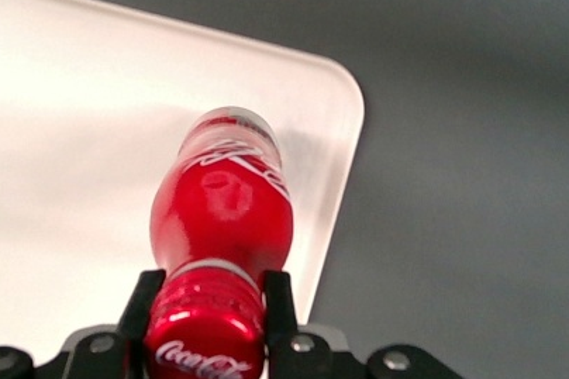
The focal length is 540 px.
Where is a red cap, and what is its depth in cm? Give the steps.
Position in the image: (204, 333)
Edges: (144, 341), (262, 337)
Span in pixels = √((262 - 144)² + (341 - 337)²) = 118 px
True span ≈ 2.5 cm
Distance = focal length × true span / span in pixels = 540 × 2.5 / 118 = 11.4 cm
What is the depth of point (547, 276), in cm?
36.7
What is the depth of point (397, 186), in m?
0.366
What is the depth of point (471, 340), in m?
0.371
